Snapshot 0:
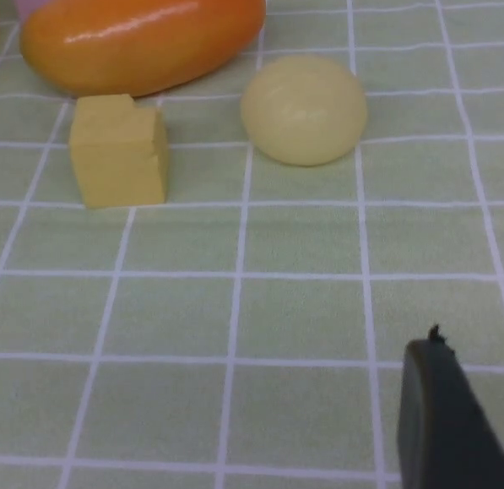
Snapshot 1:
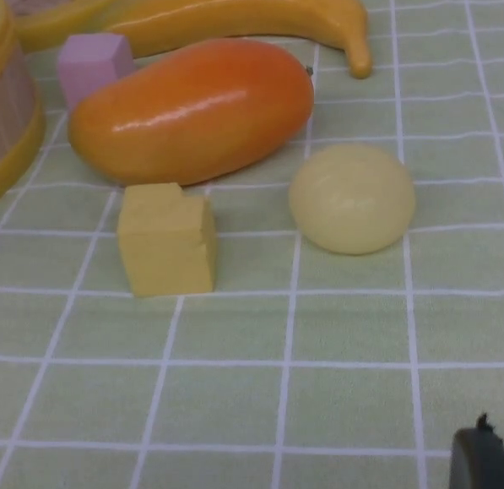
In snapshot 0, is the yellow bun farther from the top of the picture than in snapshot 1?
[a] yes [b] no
[b]
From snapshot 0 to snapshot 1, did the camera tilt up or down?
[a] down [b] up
[b]
